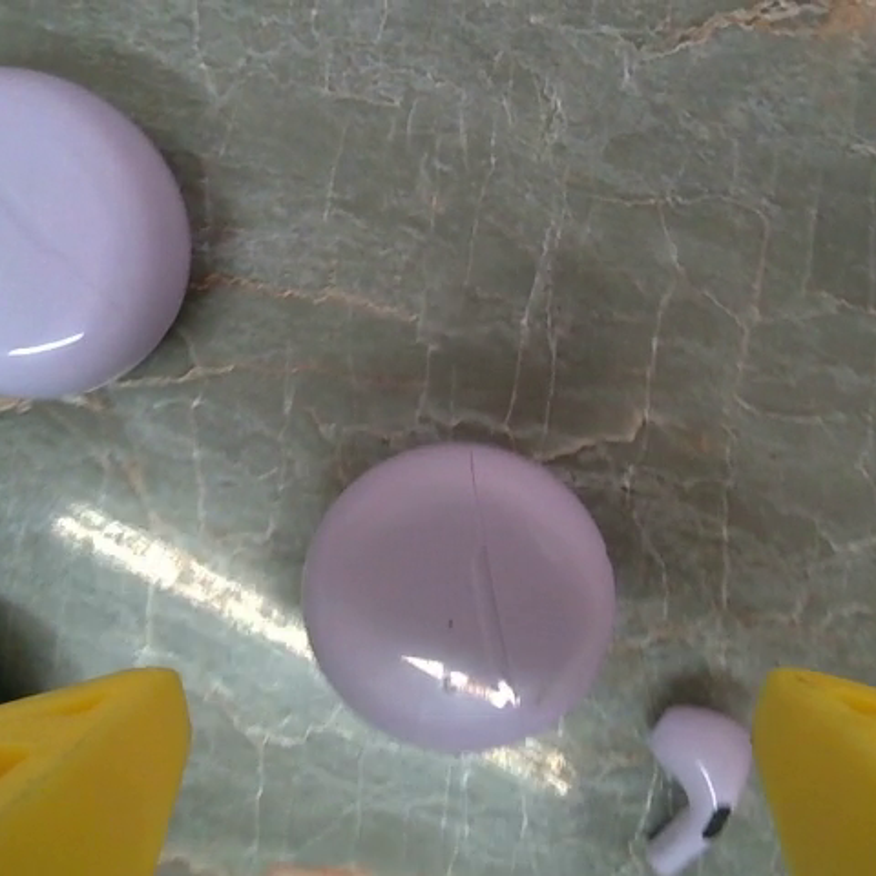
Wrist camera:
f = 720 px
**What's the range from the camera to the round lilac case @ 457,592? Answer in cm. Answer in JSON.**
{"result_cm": 10.6}

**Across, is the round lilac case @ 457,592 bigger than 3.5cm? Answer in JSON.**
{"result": true}

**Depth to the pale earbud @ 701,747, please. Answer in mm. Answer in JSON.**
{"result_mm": 118}

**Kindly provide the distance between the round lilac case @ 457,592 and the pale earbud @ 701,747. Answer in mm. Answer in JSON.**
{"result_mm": 51}

